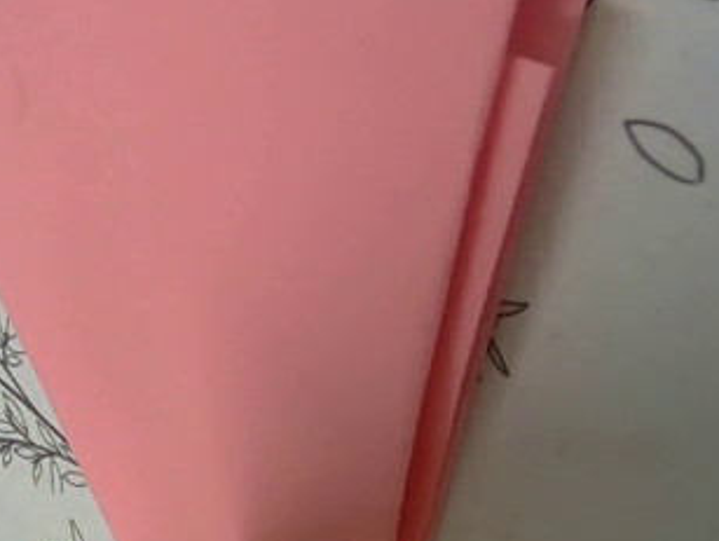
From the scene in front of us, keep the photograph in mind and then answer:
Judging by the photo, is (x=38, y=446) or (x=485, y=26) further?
(x=38, y=446)

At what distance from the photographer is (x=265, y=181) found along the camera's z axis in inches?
3.11

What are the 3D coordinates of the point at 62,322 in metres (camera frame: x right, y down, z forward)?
(-0.033, 0.006, 0.099)

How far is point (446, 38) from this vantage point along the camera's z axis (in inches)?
2.67

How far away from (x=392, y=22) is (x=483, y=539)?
0.042m

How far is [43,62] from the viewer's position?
0.302 ft

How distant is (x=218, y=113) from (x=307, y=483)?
3.4 cm

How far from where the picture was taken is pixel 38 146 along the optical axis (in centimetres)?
9.5

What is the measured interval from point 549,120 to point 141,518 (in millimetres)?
61

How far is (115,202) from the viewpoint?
90 mm

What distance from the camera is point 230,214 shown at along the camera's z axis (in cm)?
8.2

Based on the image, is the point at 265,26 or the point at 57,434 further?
the point at 57,434

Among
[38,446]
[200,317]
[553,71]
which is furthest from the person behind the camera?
[38,446]

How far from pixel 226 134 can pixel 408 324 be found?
0.91 inches

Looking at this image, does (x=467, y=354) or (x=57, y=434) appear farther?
(x=57, y=434)

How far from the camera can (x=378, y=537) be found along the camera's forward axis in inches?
3.20

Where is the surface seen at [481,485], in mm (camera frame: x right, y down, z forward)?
(10, 18, 77)

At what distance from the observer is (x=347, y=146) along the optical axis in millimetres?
74

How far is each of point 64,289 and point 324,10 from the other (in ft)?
0.146

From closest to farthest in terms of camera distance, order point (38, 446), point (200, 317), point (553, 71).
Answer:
point (553, 71)
point (200, 317)
point (38, 446)

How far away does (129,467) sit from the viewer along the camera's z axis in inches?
3.84

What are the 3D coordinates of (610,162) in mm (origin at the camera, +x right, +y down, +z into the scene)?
(17, -7, 66)
